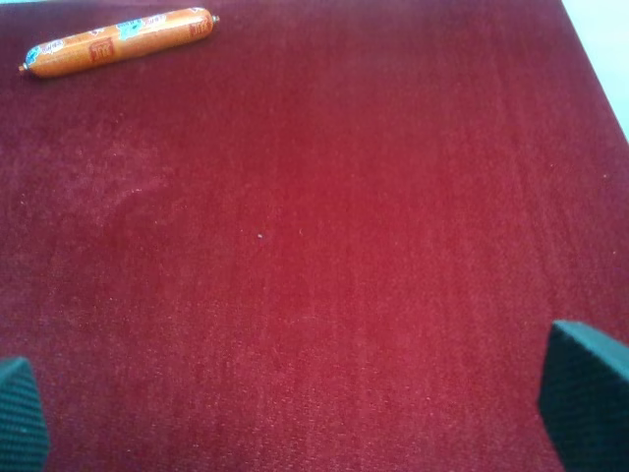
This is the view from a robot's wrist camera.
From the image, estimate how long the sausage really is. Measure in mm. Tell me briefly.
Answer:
181 mm or so.
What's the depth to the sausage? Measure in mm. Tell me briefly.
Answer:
Approximately 545 mm.
